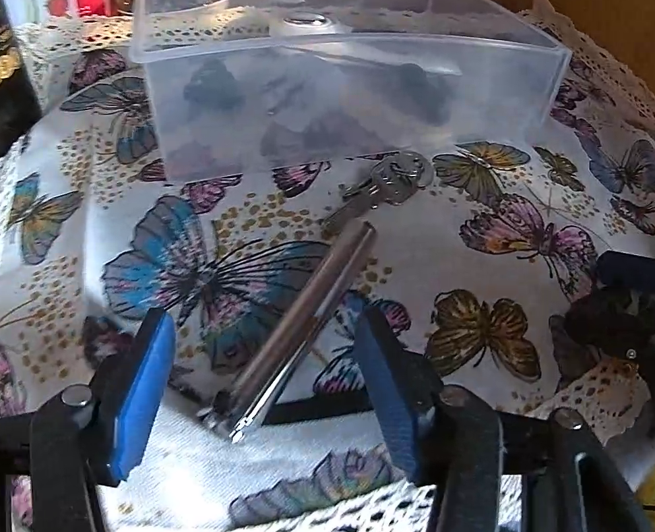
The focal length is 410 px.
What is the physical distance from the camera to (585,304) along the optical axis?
157mm

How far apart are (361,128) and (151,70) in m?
0.109

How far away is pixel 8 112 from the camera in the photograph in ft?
0.603

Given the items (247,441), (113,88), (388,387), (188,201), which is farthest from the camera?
(113,88)

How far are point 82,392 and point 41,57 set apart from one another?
275 millimetres

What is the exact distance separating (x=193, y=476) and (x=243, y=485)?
16 mm

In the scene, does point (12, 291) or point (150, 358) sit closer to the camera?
point (150, 358)

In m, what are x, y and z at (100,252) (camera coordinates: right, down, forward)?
(-0.097, -0.004, 0.155)

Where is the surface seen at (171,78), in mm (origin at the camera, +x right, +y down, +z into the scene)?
(-61, -74, 140)

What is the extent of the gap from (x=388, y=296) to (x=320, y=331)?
3.4 centimetres

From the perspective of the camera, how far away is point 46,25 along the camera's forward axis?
0.196 meters

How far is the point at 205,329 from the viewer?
14.5cm

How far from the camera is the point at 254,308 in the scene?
15.5 cm

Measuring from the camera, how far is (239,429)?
0.395ft

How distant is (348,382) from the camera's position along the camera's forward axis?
140 millimetres

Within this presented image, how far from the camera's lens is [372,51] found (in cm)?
16.2

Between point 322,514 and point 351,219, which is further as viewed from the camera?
point 351,219
